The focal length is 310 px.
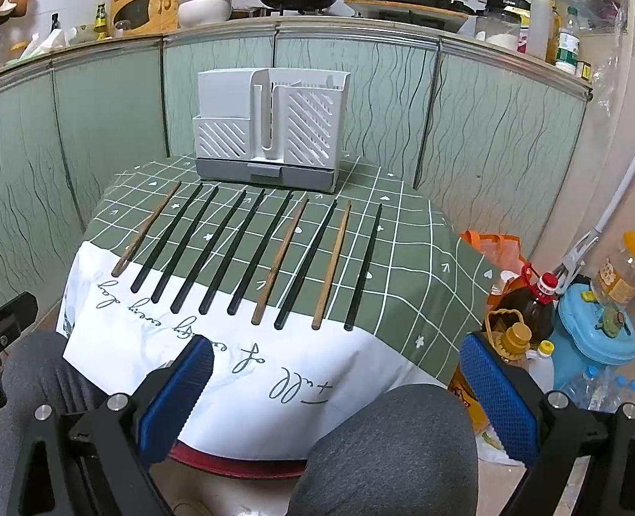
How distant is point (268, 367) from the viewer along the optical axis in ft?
0.76

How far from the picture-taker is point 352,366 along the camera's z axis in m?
0.26

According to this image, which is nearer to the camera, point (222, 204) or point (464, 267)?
point (464, 267)

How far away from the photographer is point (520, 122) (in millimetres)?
612

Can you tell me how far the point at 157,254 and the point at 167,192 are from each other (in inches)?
6.62

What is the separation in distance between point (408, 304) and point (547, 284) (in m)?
0.46

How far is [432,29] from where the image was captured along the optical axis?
57.2 centimetres

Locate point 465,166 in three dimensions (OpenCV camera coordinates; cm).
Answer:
(40.0, -24.9, 74.1)

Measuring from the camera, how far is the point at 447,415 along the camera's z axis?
0.22 metres

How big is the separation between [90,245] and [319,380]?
0.34 m

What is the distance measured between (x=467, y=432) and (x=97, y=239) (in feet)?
1.61

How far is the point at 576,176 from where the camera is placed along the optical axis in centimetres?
58.3

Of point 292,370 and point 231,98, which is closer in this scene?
point 292,370

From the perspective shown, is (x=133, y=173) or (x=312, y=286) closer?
(x=312, y=286)

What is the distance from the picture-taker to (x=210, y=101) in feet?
1.41

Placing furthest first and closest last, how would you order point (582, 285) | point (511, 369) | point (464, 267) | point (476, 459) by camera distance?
point (582, 285) > point (464, 267) > point (476, 459) > point (511, 369)

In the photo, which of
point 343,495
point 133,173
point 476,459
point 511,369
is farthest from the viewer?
point 133,173

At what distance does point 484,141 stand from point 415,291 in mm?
604

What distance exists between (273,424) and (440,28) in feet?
3.86

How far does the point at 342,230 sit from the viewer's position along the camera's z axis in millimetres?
384

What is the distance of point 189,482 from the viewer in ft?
1.63

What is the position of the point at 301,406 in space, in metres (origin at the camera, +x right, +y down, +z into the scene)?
(-0.014, 0.122, 0.232)

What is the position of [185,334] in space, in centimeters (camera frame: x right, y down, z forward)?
(-11.7, 6.7, 24.7)
